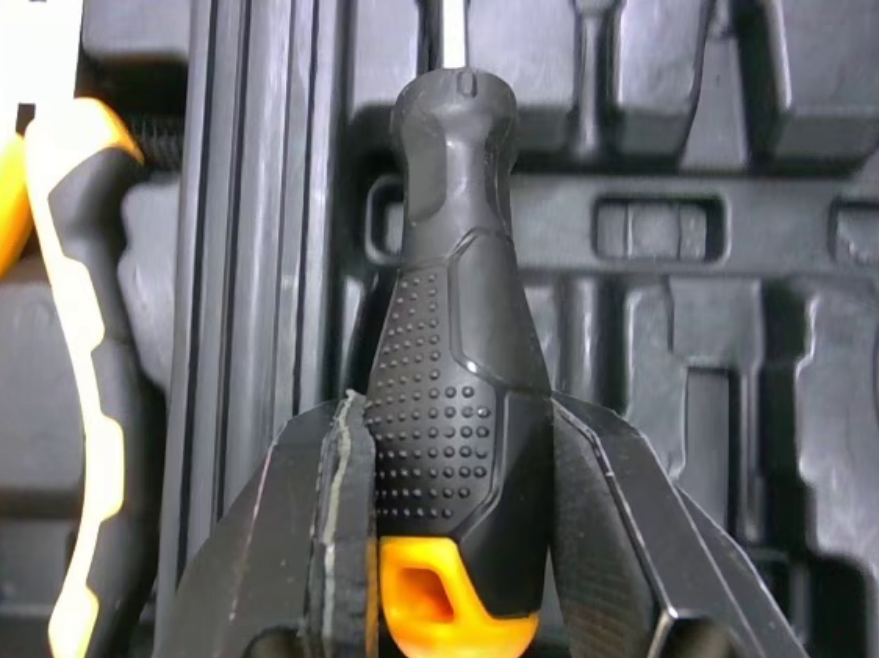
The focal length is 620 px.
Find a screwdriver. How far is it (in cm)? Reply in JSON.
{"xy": [457, 399], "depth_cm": 8.1}
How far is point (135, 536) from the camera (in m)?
0.106
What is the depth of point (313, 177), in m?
0.105
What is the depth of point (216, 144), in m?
0.108
